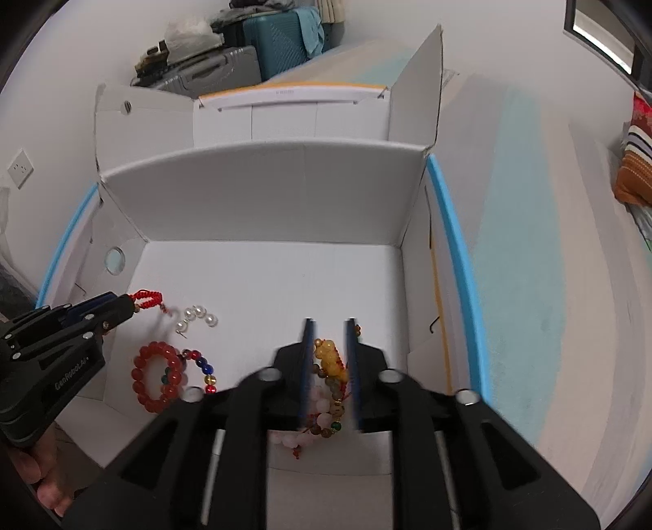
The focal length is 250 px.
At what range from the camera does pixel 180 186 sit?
198mm

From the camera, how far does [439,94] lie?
0.141 metres

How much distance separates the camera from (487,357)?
0.089 meters

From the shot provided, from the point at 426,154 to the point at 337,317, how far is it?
154 millimetres

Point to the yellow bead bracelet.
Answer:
[330, 359]

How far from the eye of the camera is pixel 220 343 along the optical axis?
0.680 ft

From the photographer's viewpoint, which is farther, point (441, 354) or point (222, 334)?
point (222, 334)

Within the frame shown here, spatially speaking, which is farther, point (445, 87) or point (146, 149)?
point (445, 87)

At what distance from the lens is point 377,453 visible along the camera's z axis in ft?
0.517

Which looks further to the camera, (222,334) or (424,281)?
(222,334)

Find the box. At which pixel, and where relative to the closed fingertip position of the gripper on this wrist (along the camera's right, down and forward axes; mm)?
(265,195), offset (-61, -98, 81)

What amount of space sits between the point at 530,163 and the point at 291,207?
52.4 centimetres

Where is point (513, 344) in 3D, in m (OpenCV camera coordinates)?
(0.180, 0.079, 0.195)

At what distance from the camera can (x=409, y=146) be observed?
16.3cm

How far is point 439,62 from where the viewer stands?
0.432ft

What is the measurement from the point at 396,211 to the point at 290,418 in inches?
7.59

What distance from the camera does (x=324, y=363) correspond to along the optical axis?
0.189m

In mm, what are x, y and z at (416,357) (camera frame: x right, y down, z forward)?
(64, 71, 177)

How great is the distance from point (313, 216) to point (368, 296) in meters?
0.090
